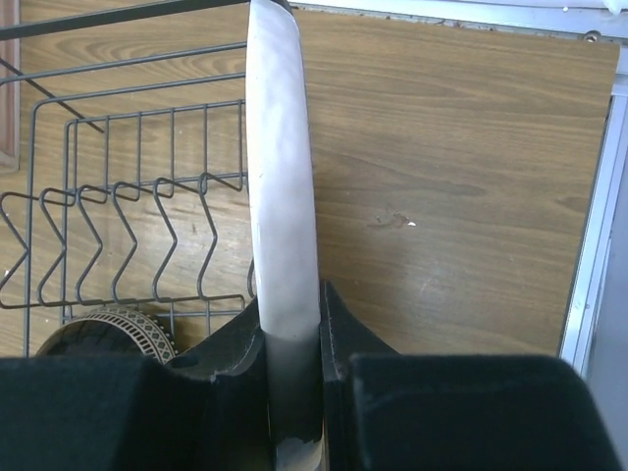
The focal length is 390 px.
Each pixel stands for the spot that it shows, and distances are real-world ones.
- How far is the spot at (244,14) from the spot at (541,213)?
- approx 30.3 cm
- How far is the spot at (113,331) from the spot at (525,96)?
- approx 35.5 cm
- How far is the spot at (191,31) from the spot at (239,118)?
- approx 10.1 cm
